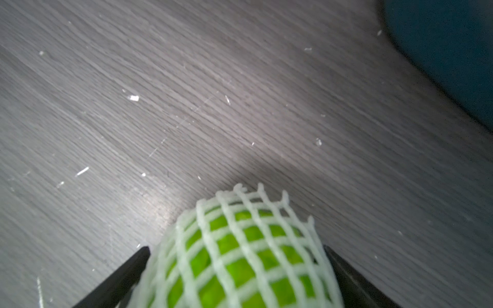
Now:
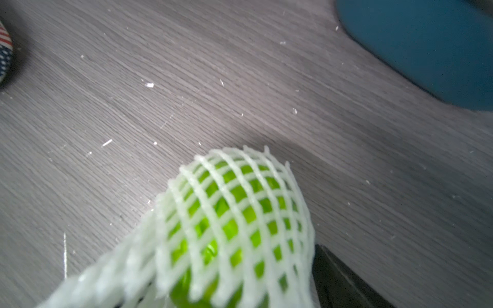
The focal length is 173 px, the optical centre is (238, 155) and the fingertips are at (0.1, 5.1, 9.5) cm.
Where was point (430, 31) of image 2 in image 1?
out of view
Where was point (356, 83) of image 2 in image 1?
[397, 109]
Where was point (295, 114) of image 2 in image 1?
[320, 146]
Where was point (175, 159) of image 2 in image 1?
[168, 196]
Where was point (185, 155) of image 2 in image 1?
[181, 191]
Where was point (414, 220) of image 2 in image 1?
[449, 279]
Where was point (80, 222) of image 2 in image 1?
[56, 266]
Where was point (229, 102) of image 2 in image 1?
[237, 126]
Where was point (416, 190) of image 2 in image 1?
[454, 245]
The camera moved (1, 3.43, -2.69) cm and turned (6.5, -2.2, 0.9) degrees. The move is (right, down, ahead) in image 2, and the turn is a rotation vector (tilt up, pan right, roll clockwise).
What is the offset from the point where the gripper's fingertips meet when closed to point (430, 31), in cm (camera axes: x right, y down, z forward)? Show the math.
Same point in image 1: out of view, so can't triangulate
Depth ~ 8.7 cm
Right of the camera ~ 9.8 cm
Down from the camera ~ -5.9 cm
Offset = (right, down, depth) - fingertips = (9.8, -5.9, 8.7) - (0.1, 5.1, 9.5) = (9.7, -11.0, -0.8) cm
Between the fingers? no
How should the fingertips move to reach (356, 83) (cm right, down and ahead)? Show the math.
Same point in image 1: (397, 109)
Lens distortion: small
Without the rotation = (397, 109) rotated by (-6.5, 2.2, -0.9) degrees = (405, 126)
Shift in x = 405 - 356 = 49 px
Pixels from centre = 405 - 238 = 167 px
Depth = (focal length * move right - pixels from centre * move ahead) / shift = (173 * 1 - 167 * (-2.69)) / 49 = (173 - (-449.23)) / 49 = 622.23 / 49 = 12.7 cm
Right of the camera ~ 8.7 cm
Down from the camera ~ -4.9 cm
Offset = (right, down, depth) - fingertips = (8.7, -4.9, 12.7) - (0.1, 5.1, 9.5) = (8.6, -10.0, 3.2) cm
Between the fingers? no
